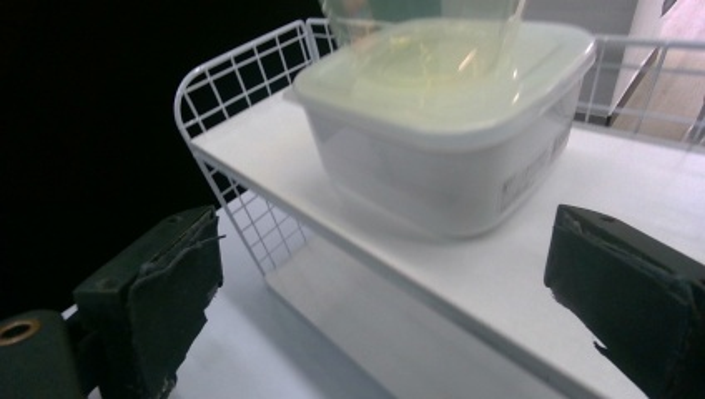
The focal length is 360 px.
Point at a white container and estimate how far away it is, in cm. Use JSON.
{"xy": [441, 137], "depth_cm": 12.9}
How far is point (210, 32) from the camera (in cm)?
99.2
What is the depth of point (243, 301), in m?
0.425
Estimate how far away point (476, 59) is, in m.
0.153
